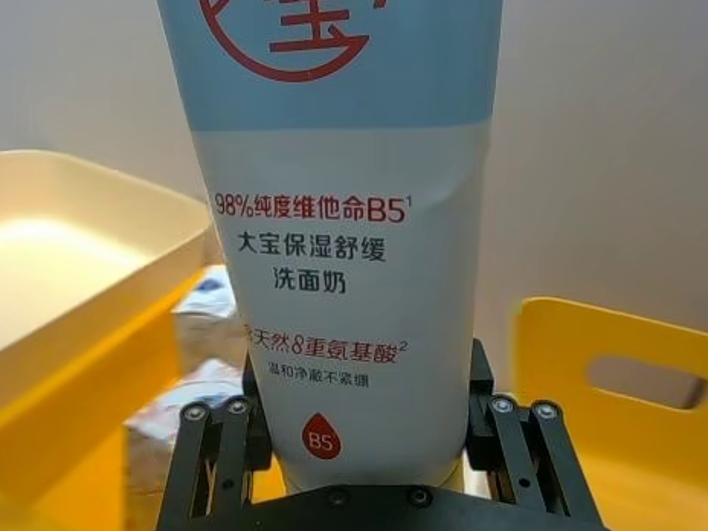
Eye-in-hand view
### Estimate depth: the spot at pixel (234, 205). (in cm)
11.3 cm, roughly.

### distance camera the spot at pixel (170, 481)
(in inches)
About 5.3 in from the camera.

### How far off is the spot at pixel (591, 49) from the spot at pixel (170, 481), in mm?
Around 348 mm.

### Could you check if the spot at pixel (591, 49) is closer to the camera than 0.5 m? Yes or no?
yes

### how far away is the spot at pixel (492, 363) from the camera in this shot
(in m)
The depth is 0.480 m.

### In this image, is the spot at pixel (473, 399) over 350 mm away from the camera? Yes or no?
no

